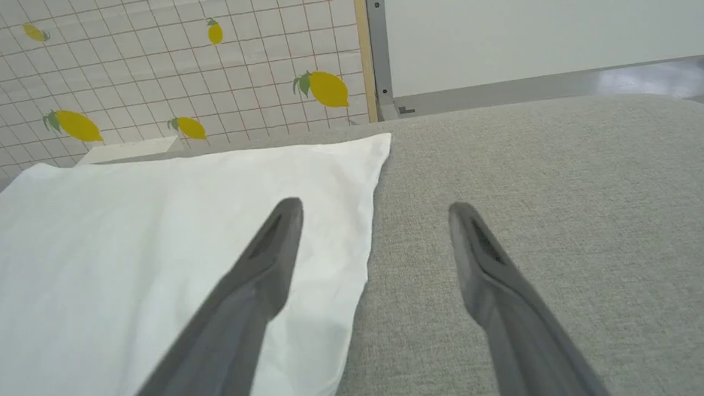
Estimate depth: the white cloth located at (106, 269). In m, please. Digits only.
0.223
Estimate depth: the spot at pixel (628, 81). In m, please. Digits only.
1.010
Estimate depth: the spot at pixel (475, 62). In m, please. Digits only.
0.964
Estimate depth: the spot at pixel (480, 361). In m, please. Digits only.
0.153
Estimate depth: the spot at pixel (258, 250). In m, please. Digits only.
0.088
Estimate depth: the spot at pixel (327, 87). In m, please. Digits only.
0.819
